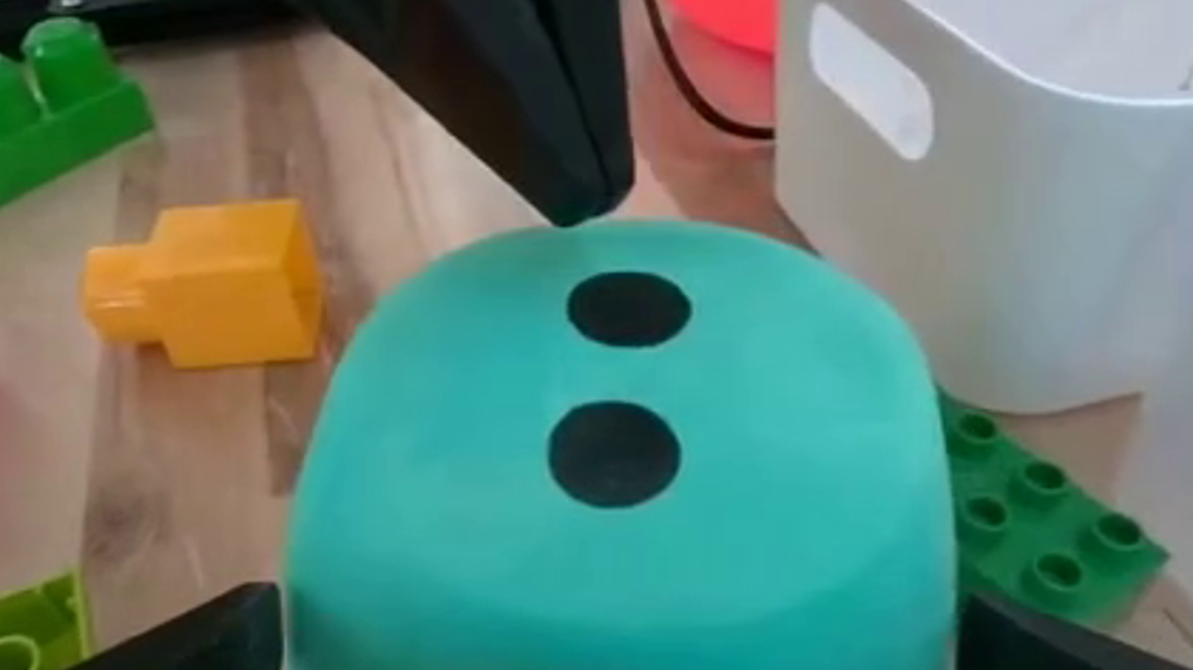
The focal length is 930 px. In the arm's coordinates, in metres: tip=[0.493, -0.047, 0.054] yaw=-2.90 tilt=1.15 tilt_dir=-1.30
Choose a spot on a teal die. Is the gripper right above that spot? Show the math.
Teal die: pixel (623, 563)
Where the gripper would land: (627, 625)
Offset right in the picture ≈ -0.001 m
Offset up in the picture ≈ -0.001 m
Picture right, in the arm's axes = (cos(yaw), sin(yaw)) = (cos(-2.90), sin(-2.90)) = (-0.971, -0.239)
Picture up, in the arm's axes = (-sin(yaw), cos(yaw)) = (0.239, -0.971)
Move = offset right × picture right + offset up × picture up = -0.001 × (-0.971, -0.239) + (-0.001) × (0.239, -0.971) = (0.001, 0.001) m
Target = tip + move = (0.493, -0.047) + (0.001, 0.001) = (0.494, -0.046) m
Distance to move = √(0.001² + 0.001²) = 0.001 m
Lined up (within 0.02 m)? 0.001 < 0.02, so yes
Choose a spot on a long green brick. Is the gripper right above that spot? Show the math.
Long green brick: pixel (1058, 552)
Where the gripper would land: (627, 625)
Offset right in the picture ≈ 0.079 m
Offset up in the picture ≈ 0.041 m
Picture right, in the arm's axes = (cos(yaw), sin(yaw)) = (cos(-2.90), sin(-2.90)) = (-0.971, -0.239)
Picture up, in the arm's axes = (-sin(yaw), cos(yaw)) = (0.239, -0.971)
Move = offset right × picture right + offset up × picture up = 0.079 × (-0.971, -0.239) + 0.041 × (0.239, -0.971) = (-0.067, -0.059) m
Target = tip + move = (0.493, -0.047) + (-0.067, -0.059) = (0.426, -0.106) m
Distance to move = √((-0.067)² + (-0.059)²) = 0.089 m
Lined up (within 0.02 m)? 0.089 ≥ 0.02, so no
